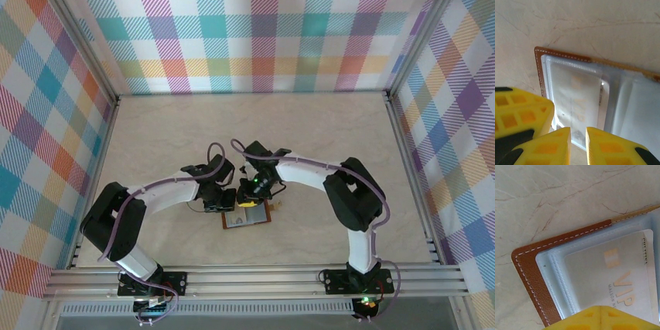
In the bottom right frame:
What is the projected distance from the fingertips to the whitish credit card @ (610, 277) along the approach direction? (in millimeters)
20
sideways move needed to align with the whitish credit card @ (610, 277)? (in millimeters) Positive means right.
+6
